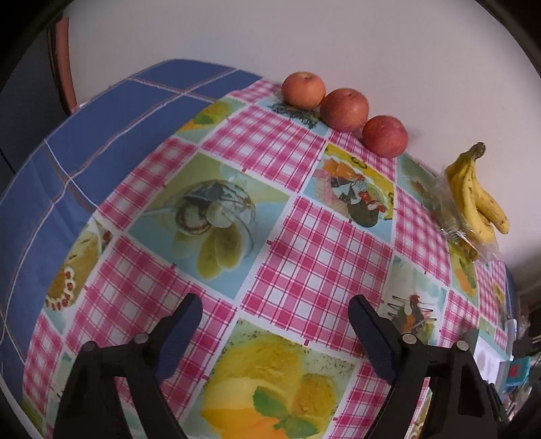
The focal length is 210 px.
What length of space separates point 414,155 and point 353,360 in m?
0.394

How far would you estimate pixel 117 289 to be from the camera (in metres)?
0.131

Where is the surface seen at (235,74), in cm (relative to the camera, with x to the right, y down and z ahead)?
(-7.6, -32.6, 31.6)

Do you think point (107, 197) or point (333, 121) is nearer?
point (107, 197)

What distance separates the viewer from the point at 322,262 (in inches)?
7.27

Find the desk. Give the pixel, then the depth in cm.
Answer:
(314, 236), 19.4 cm

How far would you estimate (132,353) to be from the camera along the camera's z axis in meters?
0.057

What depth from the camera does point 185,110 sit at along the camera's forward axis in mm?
235

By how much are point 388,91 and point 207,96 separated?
0.312 m

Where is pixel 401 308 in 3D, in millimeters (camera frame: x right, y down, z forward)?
(136, 76, 184)

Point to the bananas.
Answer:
(473, 199)

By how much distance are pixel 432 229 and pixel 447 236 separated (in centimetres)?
4.6

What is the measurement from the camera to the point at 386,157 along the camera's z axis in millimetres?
281

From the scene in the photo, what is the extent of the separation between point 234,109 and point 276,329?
0.904ft

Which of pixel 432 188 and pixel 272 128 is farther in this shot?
pixel 432 188

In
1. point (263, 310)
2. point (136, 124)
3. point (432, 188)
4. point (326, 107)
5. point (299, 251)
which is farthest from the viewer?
point (432, 188)

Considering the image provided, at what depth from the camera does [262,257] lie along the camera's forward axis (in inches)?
6.85

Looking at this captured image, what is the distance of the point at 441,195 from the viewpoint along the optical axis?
246 mm

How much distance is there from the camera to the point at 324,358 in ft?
0.488
